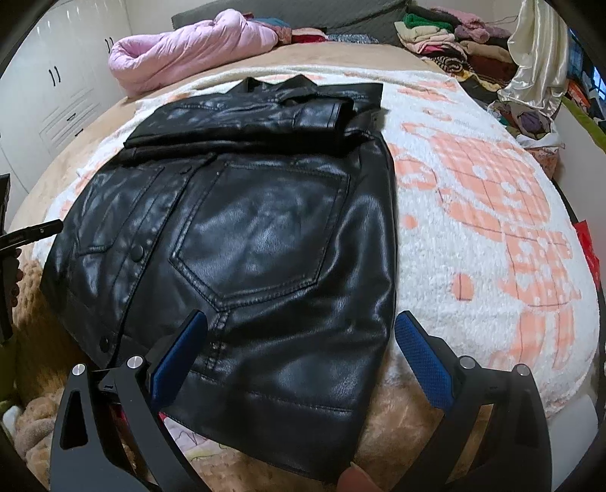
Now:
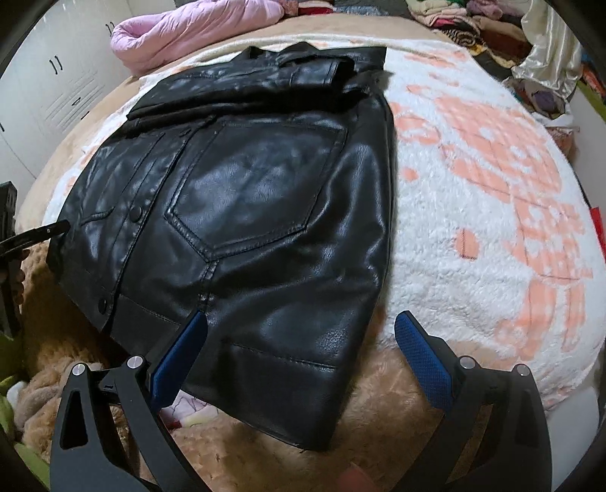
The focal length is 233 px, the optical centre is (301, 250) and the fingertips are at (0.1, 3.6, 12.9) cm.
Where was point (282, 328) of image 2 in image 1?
[299, 378]
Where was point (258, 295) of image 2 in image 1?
[272, 344]
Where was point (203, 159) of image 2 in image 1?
[207, 202]
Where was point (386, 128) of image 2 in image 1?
[388, 177]
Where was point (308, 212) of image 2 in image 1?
[318, 265]
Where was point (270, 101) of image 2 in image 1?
[272, 142]
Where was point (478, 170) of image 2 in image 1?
[473, 212]
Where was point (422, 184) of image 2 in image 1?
[421, 231]
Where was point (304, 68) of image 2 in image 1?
[306, 108]
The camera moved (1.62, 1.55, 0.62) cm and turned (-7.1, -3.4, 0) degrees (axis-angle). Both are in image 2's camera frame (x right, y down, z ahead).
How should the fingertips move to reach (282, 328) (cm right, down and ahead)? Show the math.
Match in image 1: (299, 378)
Lens distortion: noticeable, but triangulation still works here
Without the rotation = (299, 378) rotated by (7.1, 3.4, 0) degrees = (313, 343)
Shift in x = 313 − 282 = 31 px
Pixels from centre = 313 − 301 = 12 px
Depth = (focal length × move right − pixels from centre × move ahead) / shift = (233 × 1.62 − 12 × 0.62) / 31 = (377.46 − 7.44) / 31 = 370.02 / 31 = 11.9 cm
Right of the camera ≈ -1.0 cm
Down from the camera ≈ 4.2 cm
From the fingertips = (right, down, depth) − fingertips = (-1.0, 4.2, 11.9) − (0.1, 3.6, 12.9) = (-1.1, 0.6, -1.0) cm
Between the fingers? yes
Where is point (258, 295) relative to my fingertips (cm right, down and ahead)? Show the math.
Match in image 1: (272, 344)
Lens distortion: small
Without the rotation = (272, 344) rotated by (7.1, 3.4, 0) degrees = (287, 311)
Shift in x = 287 − 258 = 29 px
Pixels from centre = 287 − 301 = -14 px
Depth = (focal length × move right − pixels from centre × move ahead) / shift = (233 × 1.62 − (-14) × 0.62) / 29 = (377.46 − (-8.68)) / 29 = 386.14 / 29 = 13.3 cm
Right of the camera = (x − centre x) × depth / focal length = (258 − 301) × 13.3 / 233 = -2.5 cm
Down from the camera = (y − centre y) × depth / focal length = (295 − 250) × 13.3 / 233 = 2.6 cm
From the fingertips = (right, down, depth) − fingertips = (-2.5, 2.6, 13.3) − (0.1, 3.6, 12.9) = (-2.6, -1.0, 0.4) cm
Between the fingers? maybe
